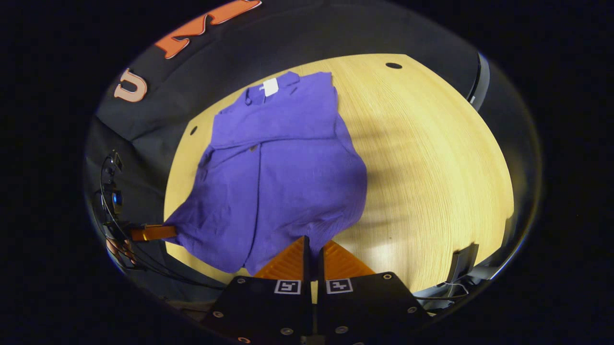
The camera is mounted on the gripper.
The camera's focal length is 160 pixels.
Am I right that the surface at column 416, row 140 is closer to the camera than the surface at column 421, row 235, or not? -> No.
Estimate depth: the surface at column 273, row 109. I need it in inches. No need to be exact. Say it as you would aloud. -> Thirteen inches.
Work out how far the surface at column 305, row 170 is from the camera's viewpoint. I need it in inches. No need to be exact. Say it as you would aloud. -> Ten inches.
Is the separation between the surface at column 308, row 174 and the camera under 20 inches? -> Yes.
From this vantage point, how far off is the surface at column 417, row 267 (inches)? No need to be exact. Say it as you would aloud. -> Six inches.
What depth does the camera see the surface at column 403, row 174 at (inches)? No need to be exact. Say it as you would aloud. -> Eight inches.
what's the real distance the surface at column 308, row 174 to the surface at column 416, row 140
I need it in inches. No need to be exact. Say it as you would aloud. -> Eight inches.
